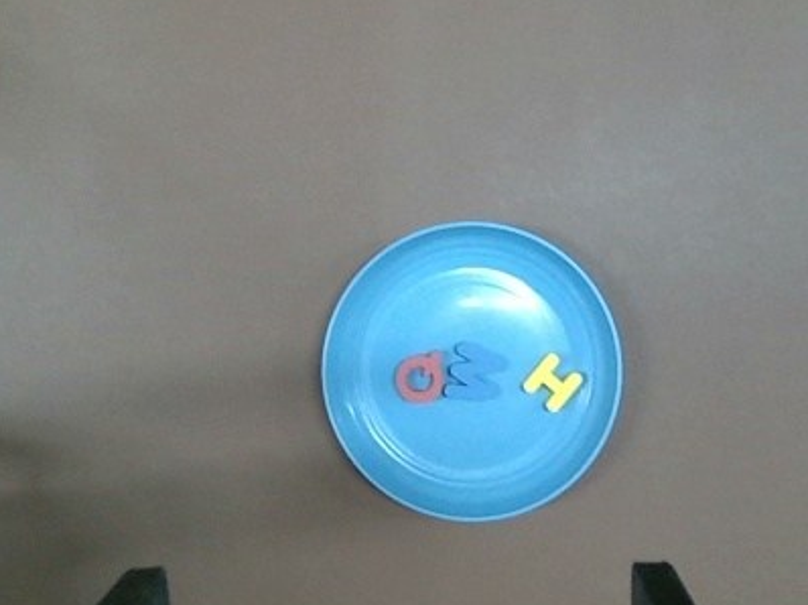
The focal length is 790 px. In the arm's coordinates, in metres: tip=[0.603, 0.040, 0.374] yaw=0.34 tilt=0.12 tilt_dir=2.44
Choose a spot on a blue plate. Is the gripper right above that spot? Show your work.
Blue plate: at (472, 342)
Spot straight below the gripper: (468, 372)
Error right in the image ≈ 0.003 m
Error up in the image ≈ 0.020 m
Image right, in the arm's axes = (cos(yaw), sin(yaw)) = (cos(0.34), sin(0.34)) = (0.943, 0.333)
Image up, in the arm's axes = (-sin(yaw), cos(yaw)) = (-0.333, 0.943)
Move = error right · image right + error up · image up = 0.003 · (0.943, 0.333) + 0.020 · (-0.333, 0.943) = (-0.004, 0.020) m
Target = tip + move = (0.603, 0.040) + (-0.004, 0.020) = (0.599, 0.060) m
Length of the move = √((-0.004)² + 0.020²) = 0.02040 m
Lined up (within 0.02 m)? 0.02040 ≥ 0.02, so no
